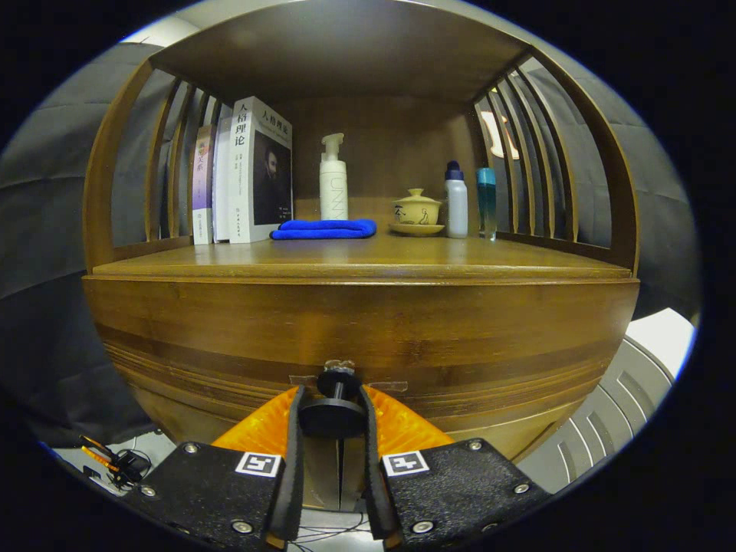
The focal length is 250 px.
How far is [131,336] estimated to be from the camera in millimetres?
151

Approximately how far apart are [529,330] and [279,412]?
0.17m

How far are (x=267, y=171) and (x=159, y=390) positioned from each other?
380 mm

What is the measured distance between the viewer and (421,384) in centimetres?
15.3

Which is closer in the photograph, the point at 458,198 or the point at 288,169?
the point at 458,198

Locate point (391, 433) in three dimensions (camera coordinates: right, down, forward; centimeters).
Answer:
(1.3, 7.6, 8.7)

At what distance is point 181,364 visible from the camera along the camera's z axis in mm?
153

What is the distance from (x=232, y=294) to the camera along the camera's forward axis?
0.14 m

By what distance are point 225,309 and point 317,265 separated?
71mm

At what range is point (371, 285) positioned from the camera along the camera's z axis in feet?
0.47

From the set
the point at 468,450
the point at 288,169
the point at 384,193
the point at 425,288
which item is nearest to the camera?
the point at 468,450

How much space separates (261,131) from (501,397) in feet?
1.59

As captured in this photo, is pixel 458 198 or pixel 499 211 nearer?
pixel 458 198

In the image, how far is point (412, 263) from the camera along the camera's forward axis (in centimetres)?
15.4

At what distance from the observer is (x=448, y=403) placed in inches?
6.17

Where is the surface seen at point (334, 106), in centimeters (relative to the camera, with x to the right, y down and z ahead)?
(-5.3, -43.2, 43.3)

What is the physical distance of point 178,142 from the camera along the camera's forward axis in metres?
0.25

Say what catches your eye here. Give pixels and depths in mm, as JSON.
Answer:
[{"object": "dark round knob", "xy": [333, 414], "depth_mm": 108}, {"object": "pump bottle", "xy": [333, 181], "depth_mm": 376}, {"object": "saucer", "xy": [417, 230], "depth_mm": 372}, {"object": "drawer", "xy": [362, 338], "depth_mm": 147}, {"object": "folded blue cloth", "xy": [325, 228], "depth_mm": 348}]
